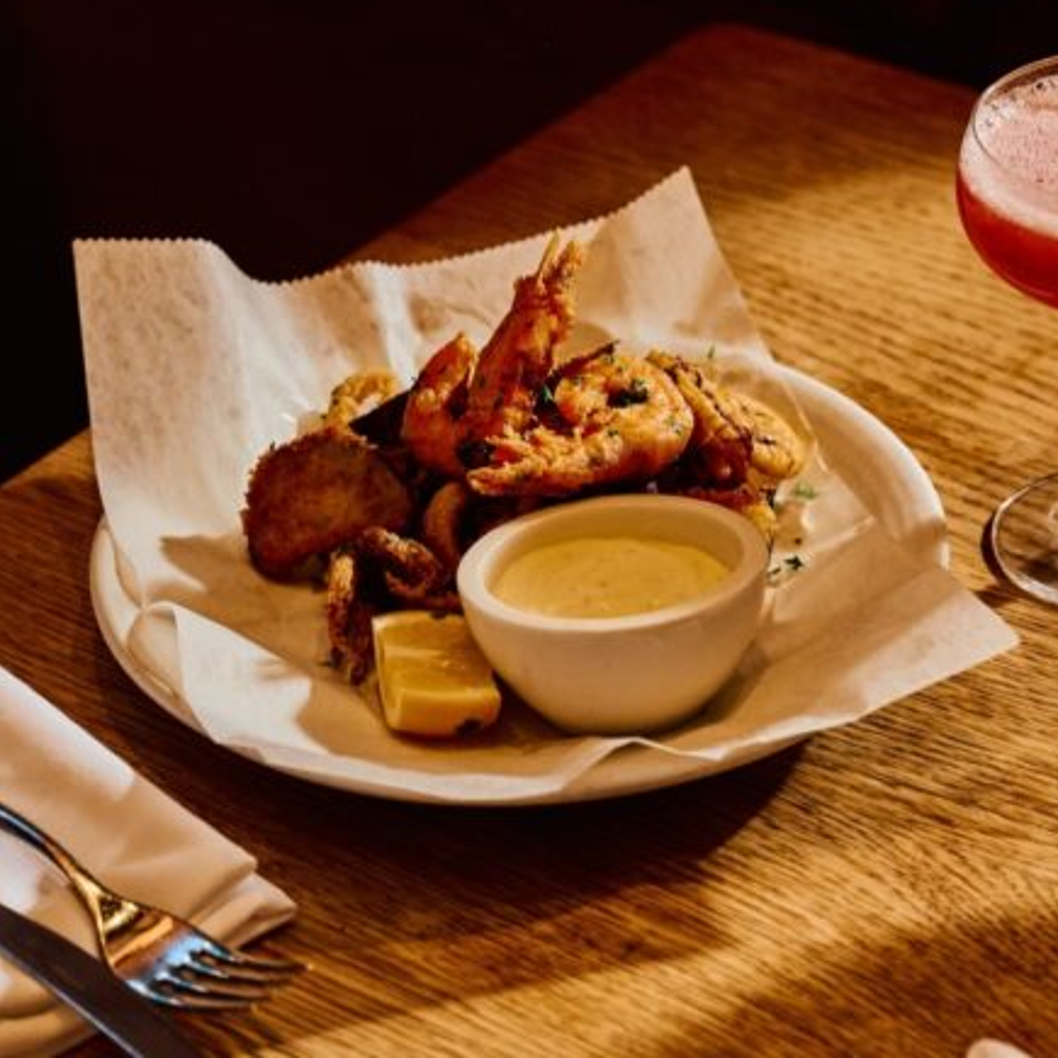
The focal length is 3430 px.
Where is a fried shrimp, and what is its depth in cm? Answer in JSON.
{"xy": [494, 373], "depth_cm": 92.6}
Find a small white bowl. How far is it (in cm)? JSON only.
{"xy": [628, 643], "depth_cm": 83.9}
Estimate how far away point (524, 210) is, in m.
1.12
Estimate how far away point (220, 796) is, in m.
0.87
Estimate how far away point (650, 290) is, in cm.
102.9
